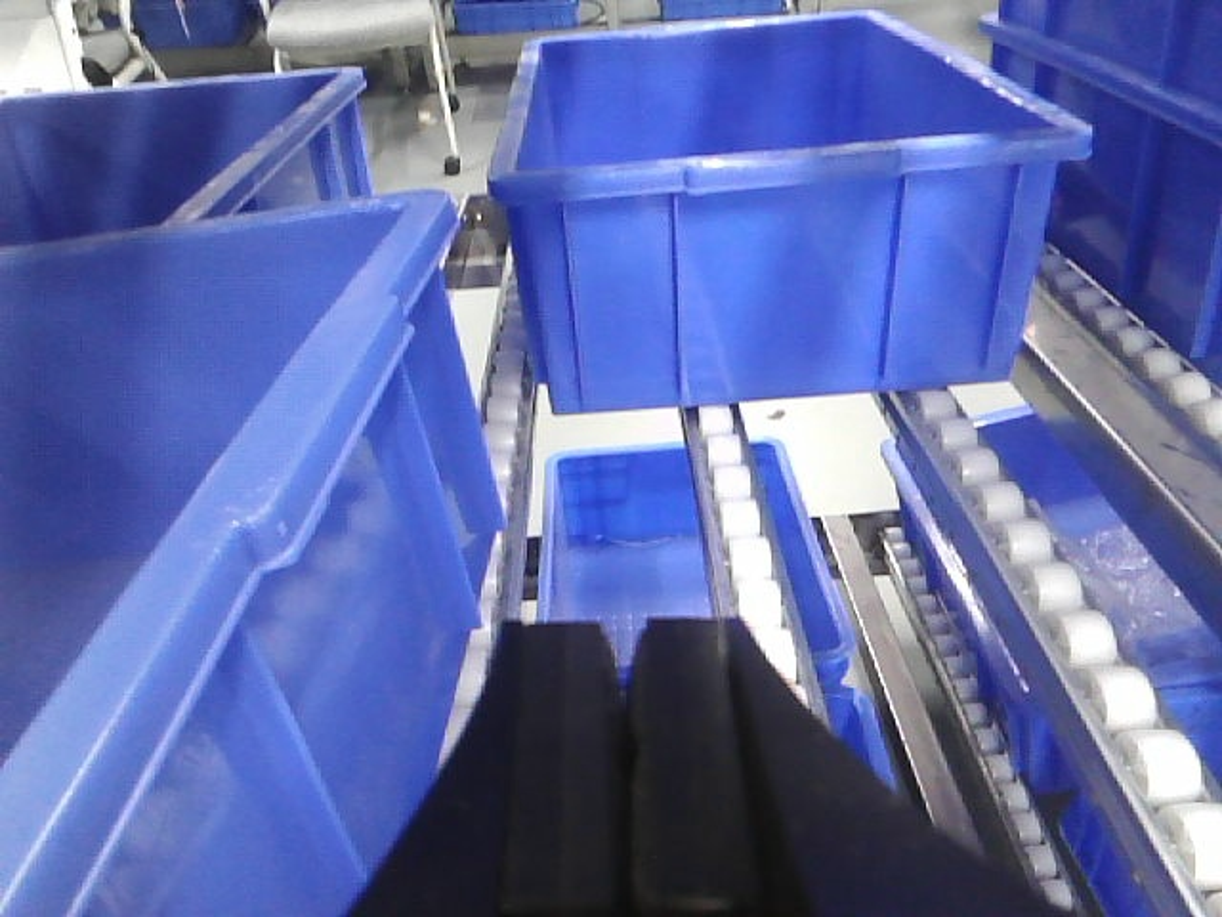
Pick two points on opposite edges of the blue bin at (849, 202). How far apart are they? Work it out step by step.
True span ≈ 31.8 cm
Edges: (512, 227), (1050, 188)
Span in the image = √((1050 - 512)² + (227 - 188)²) = 539 px
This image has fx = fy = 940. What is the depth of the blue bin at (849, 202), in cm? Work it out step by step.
Depth = focal length × true span / span in the image = 940 × 31.8 / 539 = 55.5 cm
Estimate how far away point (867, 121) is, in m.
0.862
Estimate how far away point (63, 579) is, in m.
0.475
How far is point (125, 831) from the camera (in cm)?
17.7
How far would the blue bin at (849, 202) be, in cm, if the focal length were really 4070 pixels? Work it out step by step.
Depth = focal length × true span / span in the image = 4070 × 31.8 / 539 = 240.1 cm
